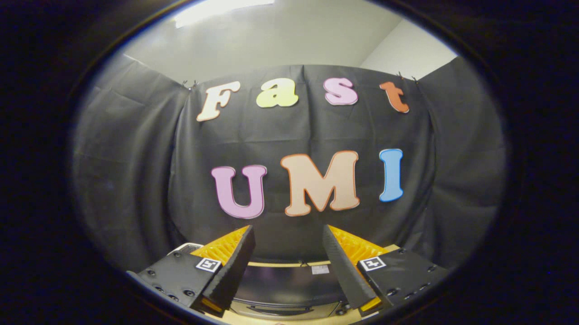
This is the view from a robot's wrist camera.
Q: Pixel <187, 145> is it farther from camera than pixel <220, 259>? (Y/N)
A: Y
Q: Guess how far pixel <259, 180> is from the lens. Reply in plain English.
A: Measured from the camera, pixel <259, 180> is 27 in away.
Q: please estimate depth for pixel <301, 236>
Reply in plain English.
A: The depth of pixel <301, 236> is 26 in.
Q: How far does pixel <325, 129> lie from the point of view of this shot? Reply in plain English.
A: From the viewpoint of this photo, pixel <325, 129> is 28 in away.
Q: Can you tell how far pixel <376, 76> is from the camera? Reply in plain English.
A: Along the camera's viewing axis, pixel <376, 76> is 30 in out.
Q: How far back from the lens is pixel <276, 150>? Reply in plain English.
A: Relative to the camera, pixel <276, 150> sits at a depth of 27 in.
